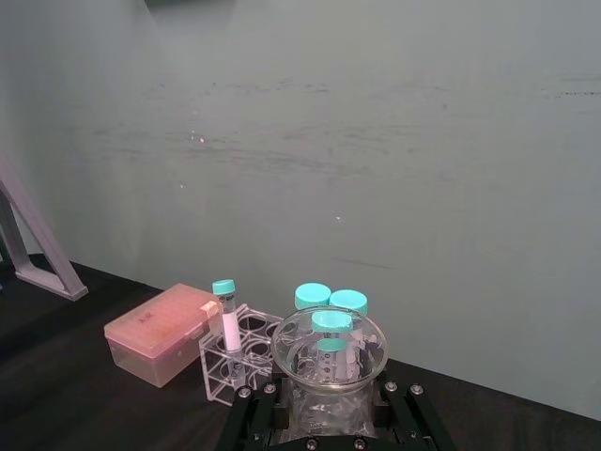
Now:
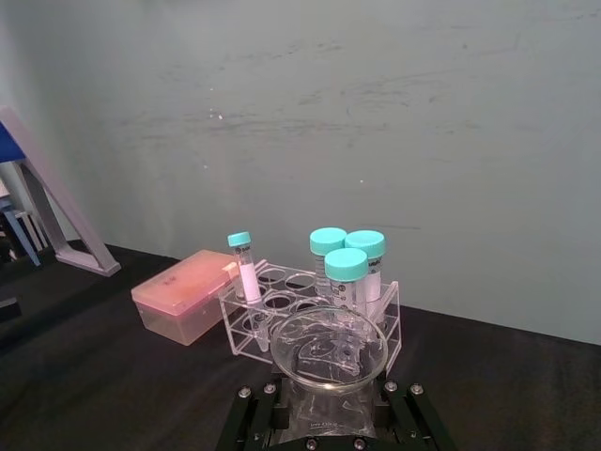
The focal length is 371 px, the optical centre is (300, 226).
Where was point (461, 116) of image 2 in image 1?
[437, 168]
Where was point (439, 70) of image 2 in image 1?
[419, 125]
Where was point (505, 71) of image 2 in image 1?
[479, 134]
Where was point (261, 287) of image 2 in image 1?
[241, 334]
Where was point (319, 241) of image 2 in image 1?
[304, 298]
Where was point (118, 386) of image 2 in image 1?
[85, 432]
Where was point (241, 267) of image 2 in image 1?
[224, 314]
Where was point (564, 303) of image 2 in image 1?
[518, 348]
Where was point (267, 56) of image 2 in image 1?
[255, 89]
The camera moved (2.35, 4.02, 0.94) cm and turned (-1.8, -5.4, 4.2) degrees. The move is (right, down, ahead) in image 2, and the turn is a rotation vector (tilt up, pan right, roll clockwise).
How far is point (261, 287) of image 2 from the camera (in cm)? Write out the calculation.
Same point in image 1: (241, 334)
Lens distortion: small
Corrected for the turn = (241, 334) rotated by (1.8, 5.4, -4.2) degrees = (284, 323)
Parallax in y = 323 - 287 = 36 px
Pixels from centre = 323 - 226 = 97 px
Depth = (focal length × move down - pixels from centre × move ahead) / parallax = (371 × 4.02 - 97 × 0.94) / 36 = (1491.42 - 91.18) / 36 = 1400.24 / 36 = 38.9 cm
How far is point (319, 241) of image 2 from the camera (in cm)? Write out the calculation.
Same point in image 1: (304, 298)
Lens distortion: small
Corrected for the turn = (304, 298) rotated by (1.8, 5.4, -4.2) degrees = (344, 285)
Parallax in y = 285 - 241 = 44 px
Pixels from centre = 285 - 226 = 59 px
Depth = (focal length × move down - pixels from centre × move ahead) / parallax = (371 × 4.02 - 59 × 0.94) / 44 = (1491.42 - 55.46) / 44 = 1435.96 / 44 = 32.6 cm
